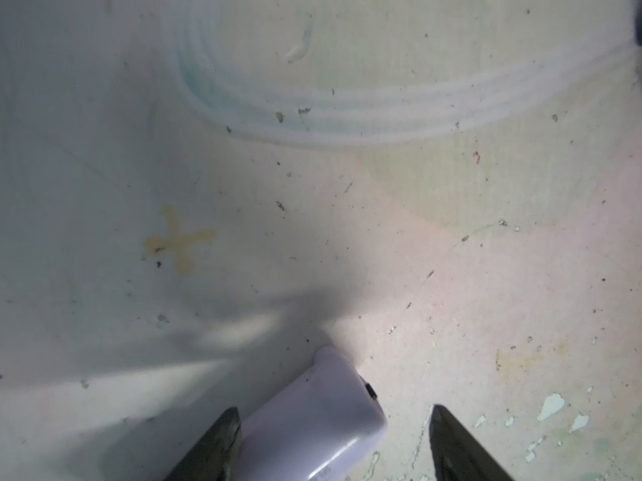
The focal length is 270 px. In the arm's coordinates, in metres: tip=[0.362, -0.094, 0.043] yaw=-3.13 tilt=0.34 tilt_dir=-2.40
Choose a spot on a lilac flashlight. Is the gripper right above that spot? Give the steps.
Lilac flashlight: pixel (313, 420)
Going straight down, the gripper lands at: (335, 410)
Gap right in the picture: about -0.008 m
Gap up in the picture: about -0.002 m
Picture right, in the arm's axes = (cos(yaw), sin(yaw)) = (cos(-3.13), sin(-3.13)) = (-1.000, -0.012)
Picture up, in the arm's axes = (-sin(yaw), cos(yaw)) = (0.012, -1.000)
Move = gap right * picture right + gap up * picture up = -0.008 * (-1.000, -0.012) + (-0.002) * (0.012, -1.000) = (0.008, 0.002) m
Goal = tip + move = (0.362, -0.094) + (0.008, 0.002) = (0.370, -0.092) m
Length of the move = sqrt(0.008^2 + 0.002^2) = 0.008 m
Lined up (within 0.02 m)? 0.008 < 0.02, so yes
